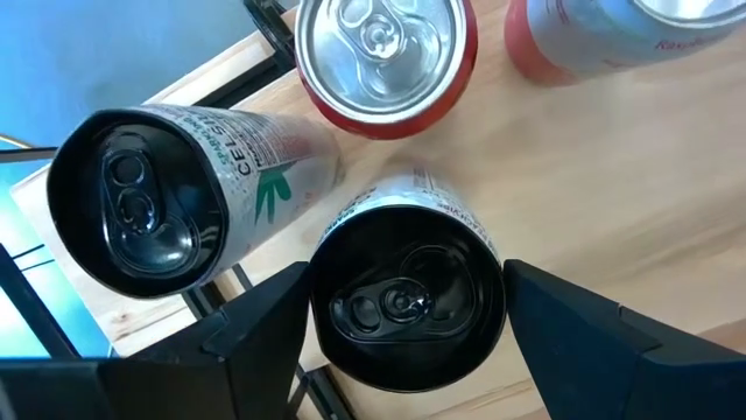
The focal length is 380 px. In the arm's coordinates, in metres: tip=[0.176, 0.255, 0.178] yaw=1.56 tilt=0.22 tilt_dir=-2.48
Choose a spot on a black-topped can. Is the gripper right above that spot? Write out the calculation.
Black-topped can: pixel (408, 296)
Where the gripper would land: (410, 279)
Gap right in the image ≈ 0.000 m
Gap up in the image ≈ -0.003 m
Image right, in the arm's axes = (cos(yaw), sin(yaw)) = (cos(1.56), sin(1.56)) = (0.011, 1.000)
Image up, in the arm's axes = (-sin(yaw), cos(yaw)) = (-1.000, 0.011)
Move = gap right × image right + gap up × image up = 0.000 × (0.011, 1.000) + (-0.003) × (-1.000, 0.011) = (0.003, 0.000) m
Target = tip + move = (0.176, 0.255) + (0.003, 0.000) = (0.179, 0.255) m
Length of the move = √(0.003² + 0.000²) = 0.003 m
Lined up (within 0.02 m)? 0.003 < 0.02, so yes
